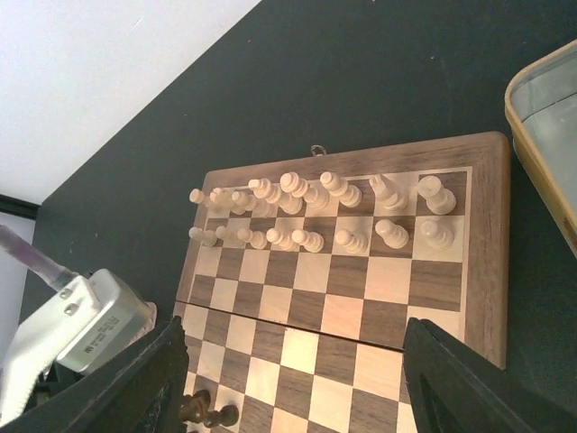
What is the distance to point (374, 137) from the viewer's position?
0.999 feet

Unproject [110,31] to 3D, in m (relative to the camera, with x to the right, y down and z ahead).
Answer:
(-0.256, -0.274, 0.513)

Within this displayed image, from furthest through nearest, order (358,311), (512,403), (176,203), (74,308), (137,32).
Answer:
(137,32)
(176,203)
(358,311)
(74,308)
(512,403)

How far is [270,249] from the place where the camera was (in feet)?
1.007

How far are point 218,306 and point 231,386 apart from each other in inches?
2.72

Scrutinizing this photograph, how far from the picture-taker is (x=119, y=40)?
0.527 metres

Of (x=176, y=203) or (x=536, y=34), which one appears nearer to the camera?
(x=536, y=34)

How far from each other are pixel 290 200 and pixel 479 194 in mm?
137

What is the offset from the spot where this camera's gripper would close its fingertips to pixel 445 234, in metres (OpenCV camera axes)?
(0.095, -0.023, 0.118)

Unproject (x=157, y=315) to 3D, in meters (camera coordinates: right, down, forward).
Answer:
(-0.151, 0.116, 0.416)

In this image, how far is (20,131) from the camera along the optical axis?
2.112 feet

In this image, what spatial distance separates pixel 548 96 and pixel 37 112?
2.388 feet

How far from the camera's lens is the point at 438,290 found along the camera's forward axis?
21.5 centimetres

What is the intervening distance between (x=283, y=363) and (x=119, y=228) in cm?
37.8

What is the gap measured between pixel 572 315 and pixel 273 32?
417mm

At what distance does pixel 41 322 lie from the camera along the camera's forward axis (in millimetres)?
169

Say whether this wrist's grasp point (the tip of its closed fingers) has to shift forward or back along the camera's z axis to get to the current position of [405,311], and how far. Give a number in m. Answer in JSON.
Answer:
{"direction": "forward", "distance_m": 0.128}

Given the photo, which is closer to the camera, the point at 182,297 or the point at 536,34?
the point at 536,34

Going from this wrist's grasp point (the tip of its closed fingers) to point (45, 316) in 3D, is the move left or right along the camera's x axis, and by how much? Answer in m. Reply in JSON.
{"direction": "left", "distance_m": 0.120}

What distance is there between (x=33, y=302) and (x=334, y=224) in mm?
654

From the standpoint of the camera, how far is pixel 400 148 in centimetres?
25.9

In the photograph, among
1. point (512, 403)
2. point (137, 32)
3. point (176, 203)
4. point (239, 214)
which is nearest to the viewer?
point (512, 403)

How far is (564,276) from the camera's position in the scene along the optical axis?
0.658 feet

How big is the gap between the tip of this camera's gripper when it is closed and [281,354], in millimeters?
188

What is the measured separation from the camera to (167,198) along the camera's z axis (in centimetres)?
47.6

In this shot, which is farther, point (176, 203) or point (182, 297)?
point (176, 203)

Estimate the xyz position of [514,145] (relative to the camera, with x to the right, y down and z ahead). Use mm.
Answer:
(152, -47, 231)
